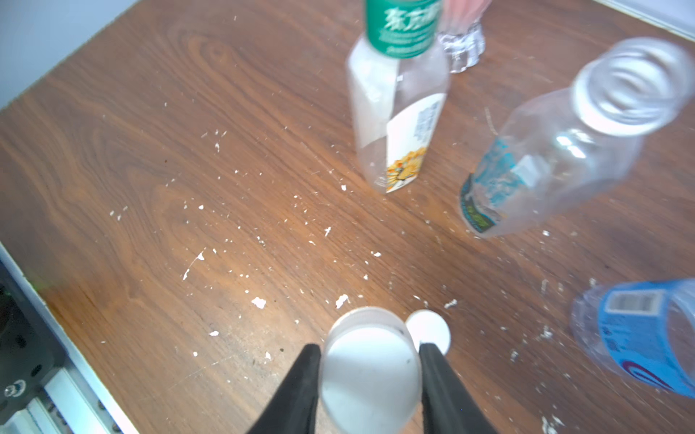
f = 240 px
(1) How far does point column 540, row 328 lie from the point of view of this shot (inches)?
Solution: 9.2 in
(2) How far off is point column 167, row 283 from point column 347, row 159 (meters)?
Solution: 0.233 m
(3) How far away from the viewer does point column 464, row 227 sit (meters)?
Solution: 0.265 m
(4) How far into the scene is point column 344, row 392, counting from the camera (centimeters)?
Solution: 9.4 cm
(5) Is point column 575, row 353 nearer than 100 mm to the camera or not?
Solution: no
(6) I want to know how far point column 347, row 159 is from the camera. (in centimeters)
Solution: 29.4 cm
